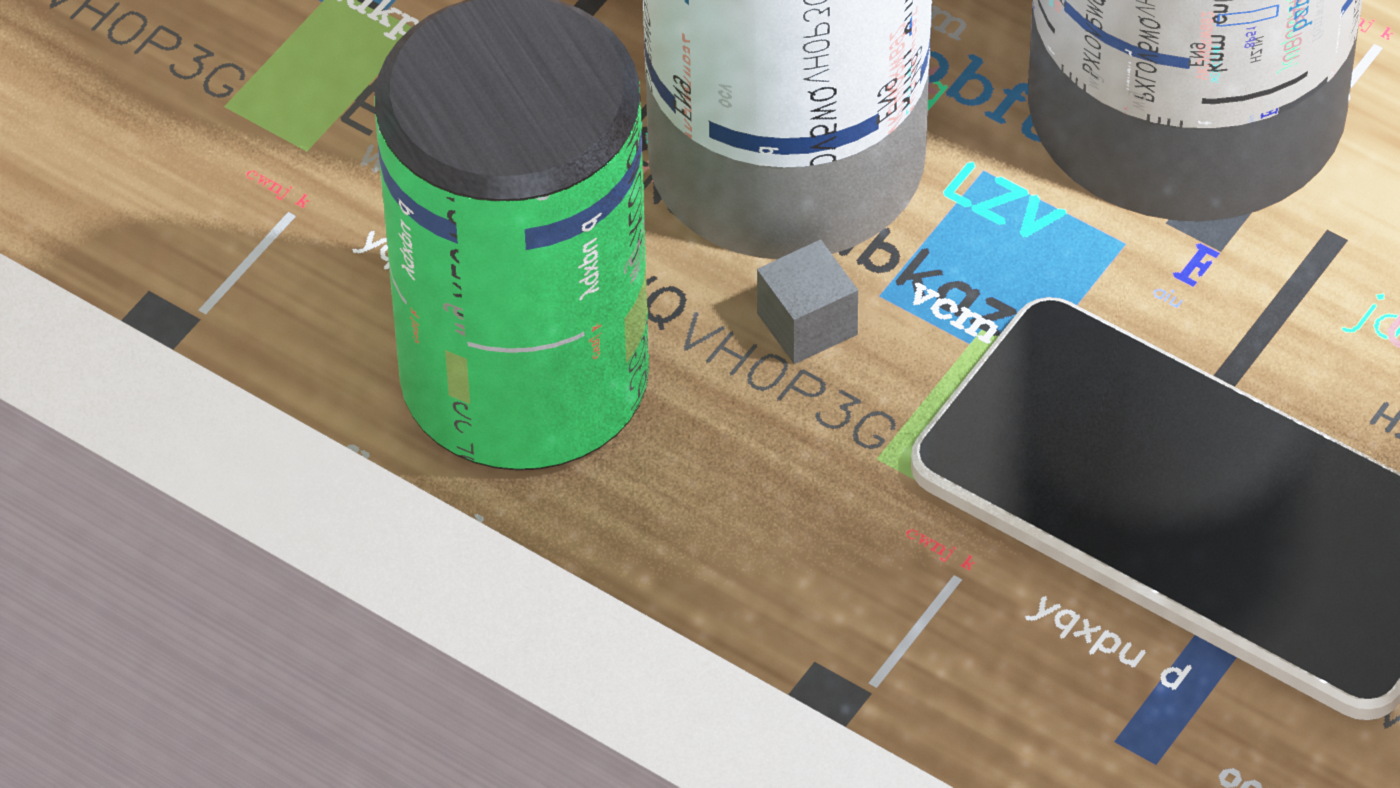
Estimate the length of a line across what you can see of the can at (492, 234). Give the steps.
Real size: about 6.5 cm
Endpoints: (387, 238), (644, 230)
Apparent size = sqrt((644 - 387)^2 + (238 - 230)^2) = 257 px
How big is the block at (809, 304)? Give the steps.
Real size: about 2.7 cm
Endpoints: (786, 256), (829, 347)
Apparent size = sqrt((829 - 786)^2 + (347 - 256)^2) = 101 px
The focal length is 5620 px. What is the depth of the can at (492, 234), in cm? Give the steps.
Depth = focal length * real size / apparent size = 5620 * 6.5 / 257 = 142.1 cm
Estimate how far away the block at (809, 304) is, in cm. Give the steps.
Depth = focal length * real size / apparent size = 5620 * 2.7 / 101 = 150.2 cm
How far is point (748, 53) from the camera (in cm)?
144.4
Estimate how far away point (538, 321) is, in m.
1.416
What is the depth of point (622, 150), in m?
1.386
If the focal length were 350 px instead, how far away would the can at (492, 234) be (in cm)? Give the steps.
Depth = focal length * real size / apparent size = 350 * 6.5 / 257 = 8.9 cm
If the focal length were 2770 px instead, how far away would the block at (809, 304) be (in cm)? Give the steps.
Depth = focal length * real size / apparent size = 2770 * 2.7 / 101 = 74.0 cm
